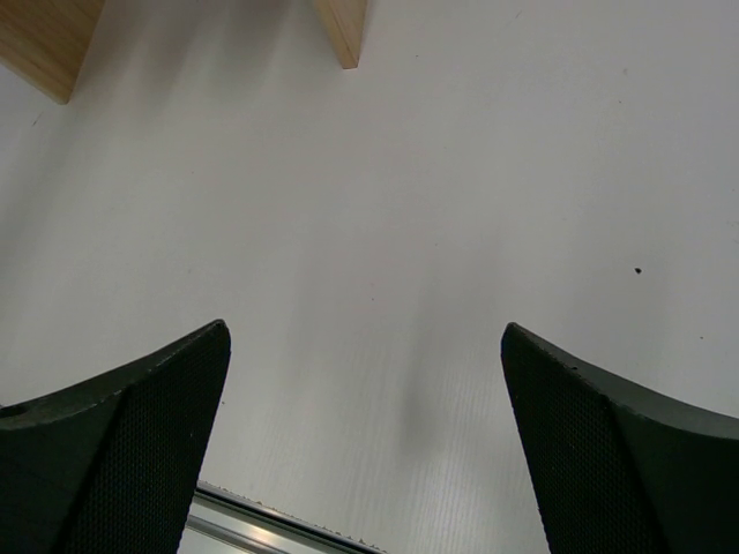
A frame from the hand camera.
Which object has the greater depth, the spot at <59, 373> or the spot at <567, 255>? spot at <59, 373>
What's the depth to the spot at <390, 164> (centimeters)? 39.3
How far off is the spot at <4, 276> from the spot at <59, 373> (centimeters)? 15.5
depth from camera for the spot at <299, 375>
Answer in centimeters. 36.2
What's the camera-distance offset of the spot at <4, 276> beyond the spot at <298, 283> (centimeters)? 11.2
